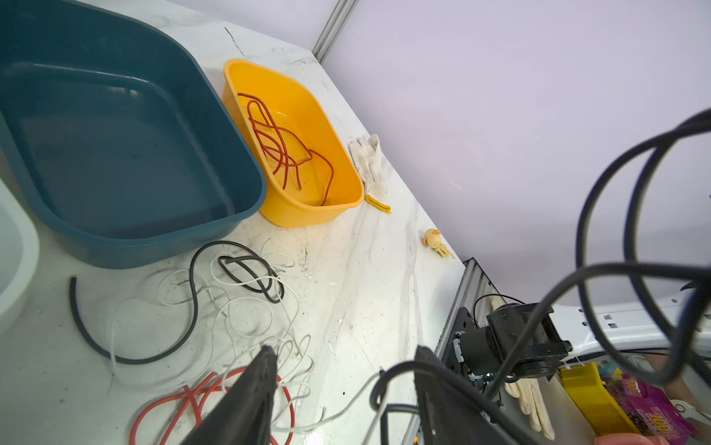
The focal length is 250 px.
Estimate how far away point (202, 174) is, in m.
0.297
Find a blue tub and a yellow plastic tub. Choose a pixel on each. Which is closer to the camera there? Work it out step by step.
Blue tub: pixel (139, 175), depth ≈ 25.3 cm
Yellow plastic tub: pixel (583, 385), depth ≈ 61.3 cm
Compare the depths: 25.3 < 61.3
Closer to the camera: blue tub
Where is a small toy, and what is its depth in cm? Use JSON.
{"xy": [433, 240], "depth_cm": 54.5}
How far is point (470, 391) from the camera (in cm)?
7.0
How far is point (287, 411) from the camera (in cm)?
23.3
